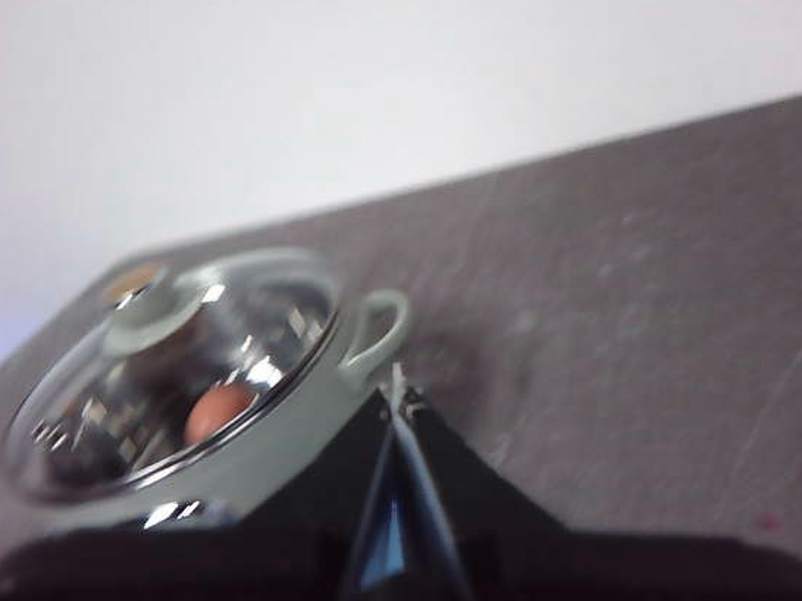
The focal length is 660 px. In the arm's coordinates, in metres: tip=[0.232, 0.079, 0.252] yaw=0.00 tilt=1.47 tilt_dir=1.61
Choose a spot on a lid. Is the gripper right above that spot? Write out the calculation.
Lid: at (179, 372)
Spot straight below the gripper: below the image
Offset right in the image: about -0.225 m
Offset up in the image: about 0.303 m
Image right, in the arm's axes = (cos(yaw), sin(yaw)) = (cos(0.00), sin(0.00)) = (1.000, 0.000)
Image up, in the arm's axes = (-sin(yaw), cos(yaw)) = (0.000, 1.000)
Move = offset right * image right + offset up * image up = -0.225 * (1.000, 0.000) + 0.303 * (0.000, 1.000) = (-0.225, 0.303) m
Goal = tip + move = (0.232, 0.079) + (-0.225, 0.303) = (0.007, 0.382) m
Distance to move = sqrt((-0.225)^2 + 0.303^2) = 0.377 m
Lined up (within 0.02 m)? 0.377 >= 0.02, so no
